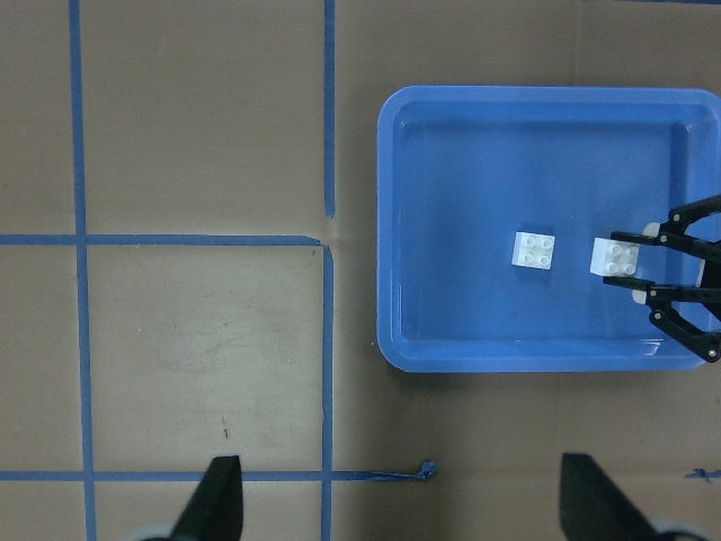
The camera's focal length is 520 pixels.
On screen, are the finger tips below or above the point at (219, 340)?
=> Below.
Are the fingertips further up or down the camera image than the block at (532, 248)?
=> Down.
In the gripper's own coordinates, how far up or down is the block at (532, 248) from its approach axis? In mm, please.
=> Up: 42 millimetres.
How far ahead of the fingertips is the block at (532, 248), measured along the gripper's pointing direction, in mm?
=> 351 millimetres.
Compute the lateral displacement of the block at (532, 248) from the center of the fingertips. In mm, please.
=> Right: 147 millimetres.
